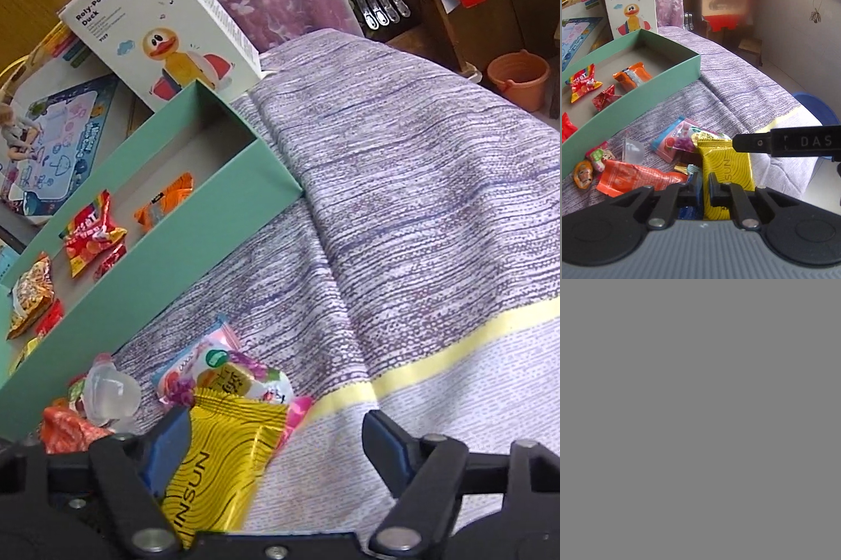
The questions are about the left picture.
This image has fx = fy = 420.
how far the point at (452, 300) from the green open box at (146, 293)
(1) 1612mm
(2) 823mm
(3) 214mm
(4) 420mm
(3) 214mm
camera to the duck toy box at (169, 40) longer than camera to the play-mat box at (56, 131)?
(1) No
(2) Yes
(1) No
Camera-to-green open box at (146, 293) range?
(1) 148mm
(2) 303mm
(2) 303mm
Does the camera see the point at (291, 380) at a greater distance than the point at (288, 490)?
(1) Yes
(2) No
(1) Yes
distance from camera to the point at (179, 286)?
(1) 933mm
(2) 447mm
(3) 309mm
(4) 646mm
(3) 309mm
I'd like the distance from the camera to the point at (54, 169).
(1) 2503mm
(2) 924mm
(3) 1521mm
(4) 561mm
(4) 561mm
